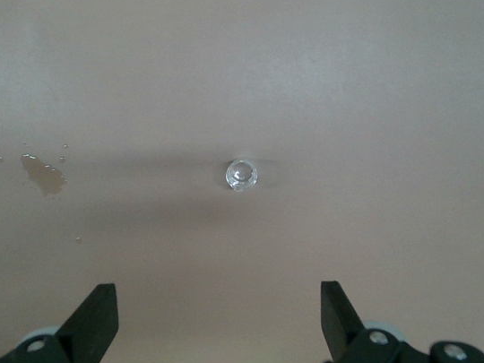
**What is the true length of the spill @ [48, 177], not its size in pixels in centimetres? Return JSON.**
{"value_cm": 8.8}

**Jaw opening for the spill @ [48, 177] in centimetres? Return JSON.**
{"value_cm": 4.6}

